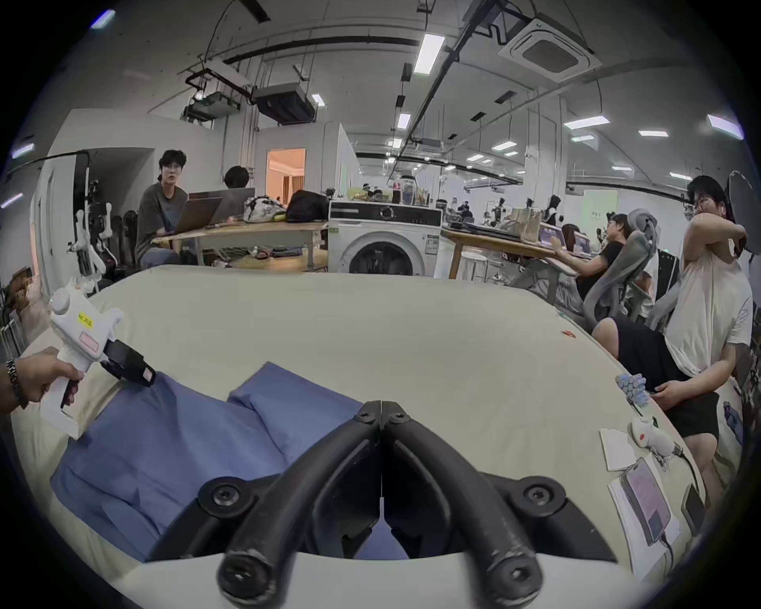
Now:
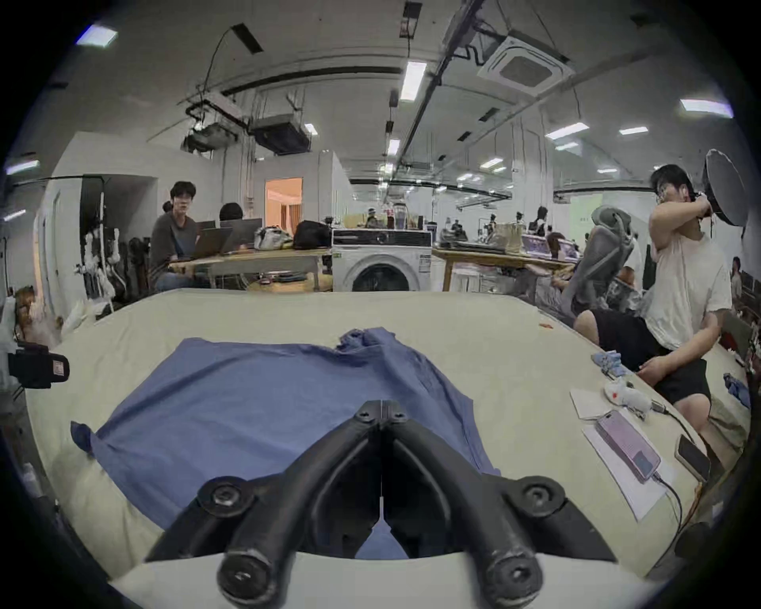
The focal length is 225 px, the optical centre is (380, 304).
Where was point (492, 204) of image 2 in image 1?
[501, 188]
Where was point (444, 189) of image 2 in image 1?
[452, 169]
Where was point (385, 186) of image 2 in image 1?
[392, 161]
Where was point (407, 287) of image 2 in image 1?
[410, 269]
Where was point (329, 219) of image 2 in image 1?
[331, 191]
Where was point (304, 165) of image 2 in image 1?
[309, 136]
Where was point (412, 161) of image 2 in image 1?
[422, 138]
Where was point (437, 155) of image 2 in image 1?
[448, 134]
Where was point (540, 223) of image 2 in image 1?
[552, 212]
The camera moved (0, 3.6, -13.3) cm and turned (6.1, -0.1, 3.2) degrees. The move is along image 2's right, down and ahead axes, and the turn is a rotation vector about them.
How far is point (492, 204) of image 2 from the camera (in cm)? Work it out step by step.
Same point in image 1: (501, 188)
Lens distortion: too large to triangulate
Estimated depth ~ 680.4 cm
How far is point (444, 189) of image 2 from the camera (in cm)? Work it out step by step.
Same point in image 1: (452, 169)
Lens distortion: too large to triangulate
Estimated depth ~ 718.2 cm
